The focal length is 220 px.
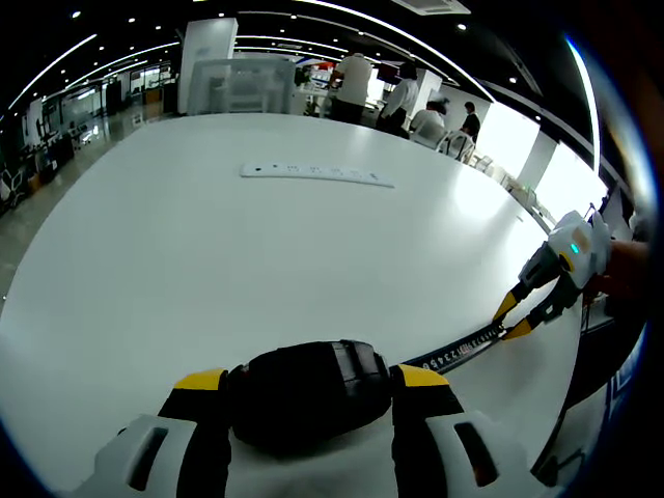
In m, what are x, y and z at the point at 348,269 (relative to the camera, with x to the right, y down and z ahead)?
(0.031, 0.008, 0.228)

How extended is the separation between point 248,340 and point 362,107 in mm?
3017

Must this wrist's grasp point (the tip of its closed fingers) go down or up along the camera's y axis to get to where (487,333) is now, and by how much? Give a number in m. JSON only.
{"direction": "down", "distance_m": 0.030}

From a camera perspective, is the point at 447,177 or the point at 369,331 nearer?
the point at 369,331

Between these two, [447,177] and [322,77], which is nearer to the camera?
[447,177]

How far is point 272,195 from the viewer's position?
11.40 inches

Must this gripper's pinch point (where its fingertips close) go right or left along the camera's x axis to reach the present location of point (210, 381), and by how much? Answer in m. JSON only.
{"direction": "left", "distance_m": 0.051}

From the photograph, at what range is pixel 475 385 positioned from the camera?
0.158 metres

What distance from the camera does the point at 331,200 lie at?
311 millimetres

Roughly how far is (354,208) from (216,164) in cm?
24.5

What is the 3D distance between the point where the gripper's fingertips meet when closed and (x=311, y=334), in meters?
0.057

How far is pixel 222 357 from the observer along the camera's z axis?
0.142 metres

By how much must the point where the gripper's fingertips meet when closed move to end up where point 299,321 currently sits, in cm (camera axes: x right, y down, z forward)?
(-1.9, -1.0, 6.2)

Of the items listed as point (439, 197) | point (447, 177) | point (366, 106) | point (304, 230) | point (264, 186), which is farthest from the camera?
point (366, 106)

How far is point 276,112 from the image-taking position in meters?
0.798

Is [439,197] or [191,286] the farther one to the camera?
[439,197]

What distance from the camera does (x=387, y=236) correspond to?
0.284 metres

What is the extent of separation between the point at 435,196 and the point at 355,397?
0.484 meters

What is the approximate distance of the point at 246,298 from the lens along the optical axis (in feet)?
0.593

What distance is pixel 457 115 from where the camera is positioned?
11.083ft

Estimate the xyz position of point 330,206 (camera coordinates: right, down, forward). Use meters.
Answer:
(0.017, -0.076, 0.299)

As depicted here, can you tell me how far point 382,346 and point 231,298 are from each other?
13.5cm

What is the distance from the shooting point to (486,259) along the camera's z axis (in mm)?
317

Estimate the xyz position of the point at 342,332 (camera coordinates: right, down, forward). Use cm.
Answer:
(2.1, 5.9, 17.8)

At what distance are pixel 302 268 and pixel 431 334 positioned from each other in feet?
0.482

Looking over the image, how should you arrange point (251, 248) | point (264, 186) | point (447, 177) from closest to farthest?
point (251, 248) → point (264, 186) → point (447, 177)

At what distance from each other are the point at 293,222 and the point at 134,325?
205 millimetres
